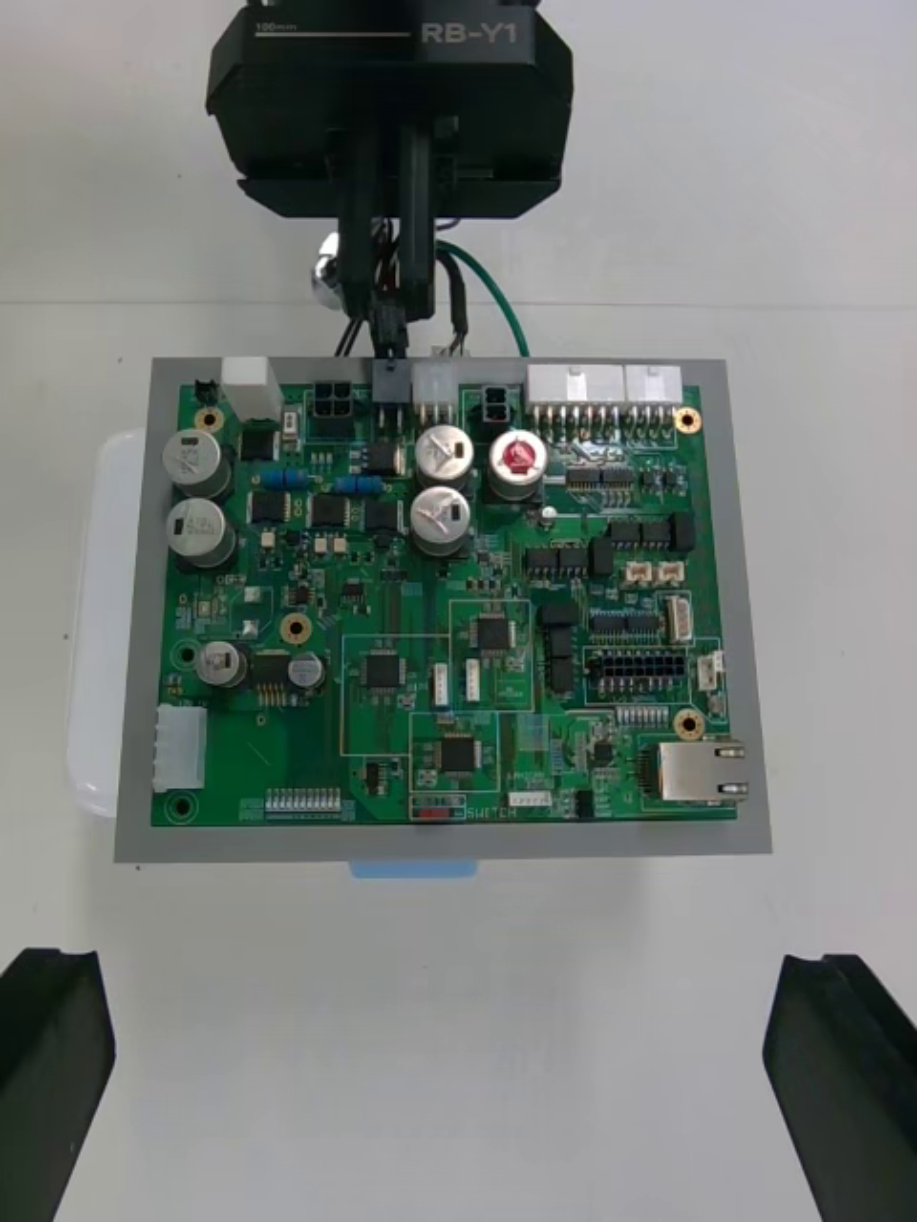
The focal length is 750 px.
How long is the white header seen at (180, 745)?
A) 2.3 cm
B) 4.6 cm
A
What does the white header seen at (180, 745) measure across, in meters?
0.013 m
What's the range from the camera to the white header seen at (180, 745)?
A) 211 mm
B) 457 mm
A
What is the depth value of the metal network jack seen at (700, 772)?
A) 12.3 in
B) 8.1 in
B
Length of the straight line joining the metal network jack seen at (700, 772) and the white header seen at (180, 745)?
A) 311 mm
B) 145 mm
B
